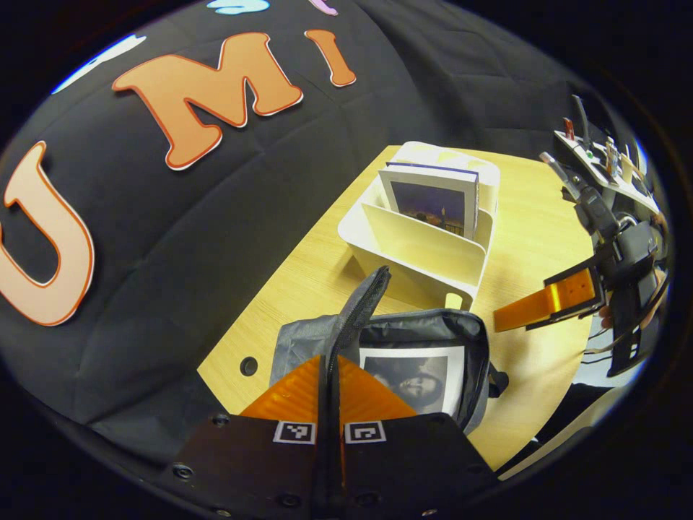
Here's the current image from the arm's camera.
Estimate the distance from the camera to the spot at pixel (215, 404). (Unit: millimetres) Tell me briefly. About 457 millimetres.
dist the spot at pixel (307, 202) to the spot at pixel (185, 113)? (Unit: millimetres) Tell me briefly. About 432 millimetres.
Distance between the spot at pixel (215, 404) and the spot at pixel (273, 180) please
(Unit: millimetres) Tell me briefly. ~715 millimetres
quick check: the spot at pixel (185, 113) or the spot at pixel (203, 293) closer to cam? Tell me briefly. The spot at pixel (185, 113), it seems.
What depth does the camera see the spot at pixel (243, 133) at? (Unit: millimetres) Tell me briefly. About 369 millimetres.
Along the viewing direction, how far away is the spot at pixel (344, 109)? (Unit: millimetres) Tell me briefly. Maybe 583 millimetres.
Which is farther from the spot the photo was taken from, the spot at pixel (307, 202) or the spot at pixel (273, 180)? Answer in a sentence. I think the spot at pixel (307, 202).
If I drew a straight line from the spot at pixel (203, 293) to the spot at pixel (243, 133), how long would it be? (Unit: millimetres) Tell me briefly. Straight line: 408 millimetres.
